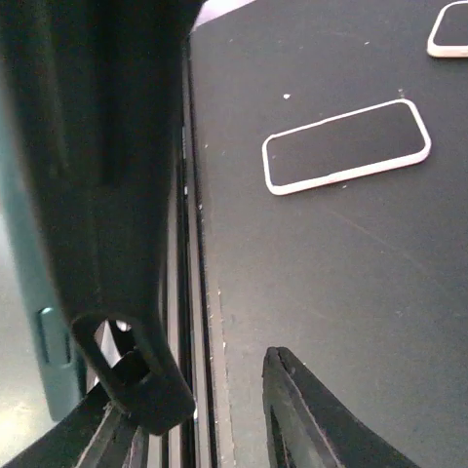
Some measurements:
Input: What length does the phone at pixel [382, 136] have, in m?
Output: Lengthwise, the phone at pixel [382, 136] comes in at around 0.154 m.
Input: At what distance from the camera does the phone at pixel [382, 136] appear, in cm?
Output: The camera sees the phone at pixel [382, 136] at a depth of 36.5 cm.
